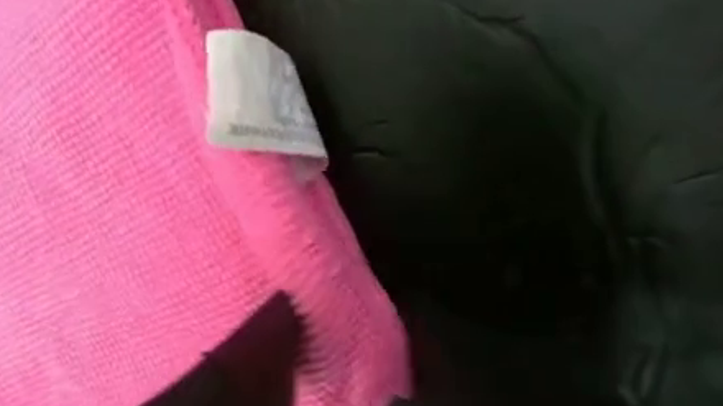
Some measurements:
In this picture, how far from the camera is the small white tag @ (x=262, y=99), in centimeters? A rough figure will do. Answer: Its depth is about 9 cm.
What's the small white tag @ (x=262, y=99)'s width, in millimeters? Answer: It measures about 17 mm.
